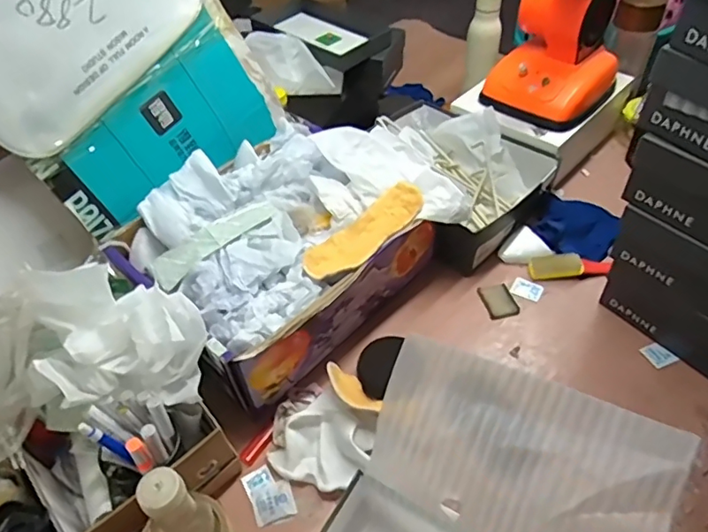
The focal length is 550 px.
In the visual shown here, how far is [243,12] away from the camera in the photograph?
176.0cm

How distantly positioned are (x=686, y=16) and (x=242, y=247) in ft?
1.86

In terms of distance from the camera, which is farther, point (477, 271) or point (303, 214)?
point (477, 271)

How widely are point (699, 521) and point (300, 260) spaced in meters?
0.56

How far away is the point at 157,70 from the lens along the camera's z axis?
75.8 cm

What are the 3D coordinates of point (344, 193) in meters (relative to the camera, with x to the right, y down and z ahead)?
(-0.014, -0.104, 0.795)

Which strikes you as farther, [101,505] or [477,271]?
[477,271]

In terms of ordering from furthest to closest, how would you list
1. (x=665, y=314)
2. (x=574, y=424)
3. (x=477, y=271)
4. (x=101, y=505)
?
(x=477, y=271) → (x=665, y=314) → (x=101, y=505) → (x=574, y=424)

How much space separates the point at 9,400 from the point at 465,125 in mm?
800

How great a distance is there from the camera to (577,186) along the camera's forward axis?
1015 millimetres

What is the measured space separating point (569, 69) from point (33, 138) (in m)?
0.82

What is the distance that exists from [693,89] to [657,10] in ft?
1.76

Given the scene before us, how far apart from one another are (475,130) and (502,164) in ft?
0.25

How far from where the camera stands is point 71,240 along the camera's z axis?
78.0 cm

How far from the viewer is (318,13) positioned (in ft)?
4.16

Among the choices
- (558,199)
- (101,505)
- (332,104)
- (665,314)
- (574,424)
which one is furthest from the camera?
(332,104)

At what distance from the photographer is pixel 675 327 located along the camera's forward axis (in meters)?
0.74

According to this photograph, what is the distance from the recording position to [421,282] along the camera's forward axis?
869mm

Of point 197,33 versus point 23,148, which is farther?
point 197,33

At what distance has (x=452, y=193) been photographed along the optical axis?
773 mm

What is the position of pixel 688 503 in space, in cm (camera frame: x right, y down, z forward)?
(38.3, 27.2, 62.8)

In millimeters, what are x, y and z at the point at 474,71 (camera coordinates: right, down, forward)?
(253, -410, 1164)

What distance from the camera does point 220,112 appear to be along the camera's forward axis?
0.83 metres
